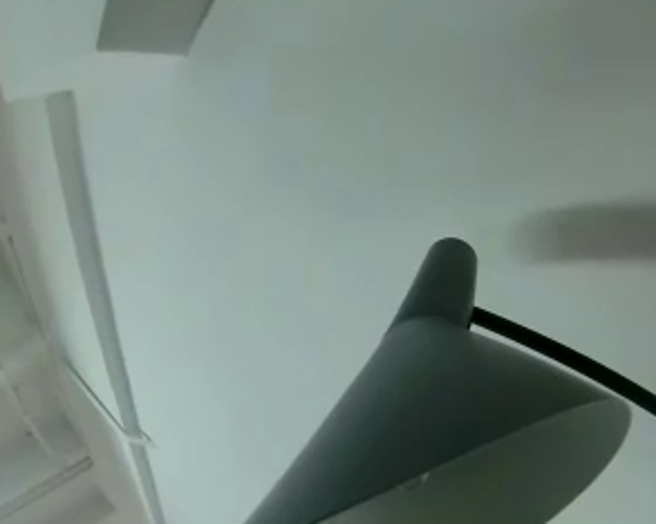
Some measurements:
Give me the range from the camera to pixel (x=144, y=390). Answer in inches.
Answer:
Around 35.0 inches
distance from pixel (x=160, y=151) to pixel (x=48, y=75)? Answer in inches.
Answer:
Around 10.8 inches
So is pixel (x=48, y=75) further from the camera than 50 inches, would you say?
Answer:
No
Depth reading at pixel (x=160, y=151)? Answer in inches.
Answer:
Around 21.3 inches
